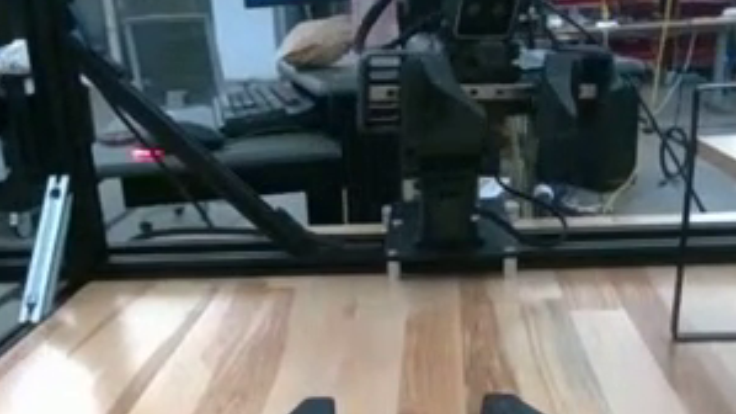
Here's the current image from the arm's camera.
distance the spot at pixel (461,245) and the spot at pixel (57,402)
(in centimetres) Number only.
38

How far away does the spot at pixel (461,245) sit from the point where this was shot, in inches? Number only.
30

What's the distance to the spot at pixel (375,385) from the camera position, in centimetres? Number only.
54

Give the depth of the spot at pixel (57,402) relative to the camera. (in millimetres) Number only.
537

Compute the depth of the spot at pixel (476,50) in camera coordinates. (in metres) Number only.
0.59

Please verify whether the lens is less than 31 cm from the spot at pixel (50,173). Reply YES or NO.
NO

